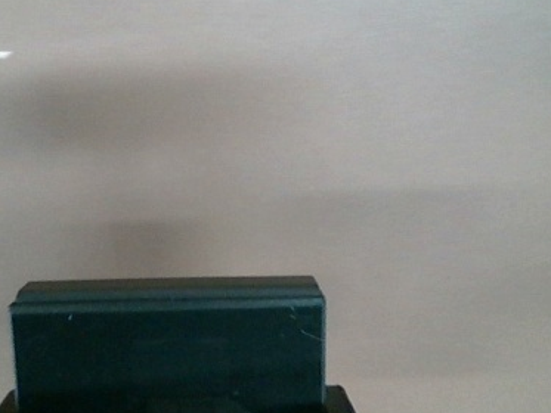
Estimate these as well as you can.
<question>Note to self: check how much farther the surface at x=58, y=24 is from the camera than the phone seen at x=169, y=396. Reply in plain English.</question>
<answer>It's 7.8 centimetres deeper.</answer>
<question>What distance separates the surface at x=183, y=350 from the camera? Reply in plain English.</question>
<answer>Estimated at 12.8 centimetres.</answer>
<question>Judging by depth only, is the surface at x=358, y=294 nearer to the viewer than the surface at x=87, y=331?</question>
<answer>No</answer>
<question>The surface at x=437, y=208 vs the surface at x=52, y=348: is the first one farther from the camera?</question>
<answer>Yes</answer>
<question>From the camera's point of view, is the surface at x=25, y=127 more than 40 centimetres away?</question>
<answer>No</answer>
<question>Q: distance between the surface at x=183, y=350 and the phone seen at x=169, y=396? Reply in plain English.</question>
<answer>Approximately 1.2 centimetres.</answer>
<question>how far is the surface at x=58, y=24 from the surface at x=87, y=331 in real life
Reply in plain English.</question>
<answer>Roughly 13.4 centimetres in a straight line.</answer>
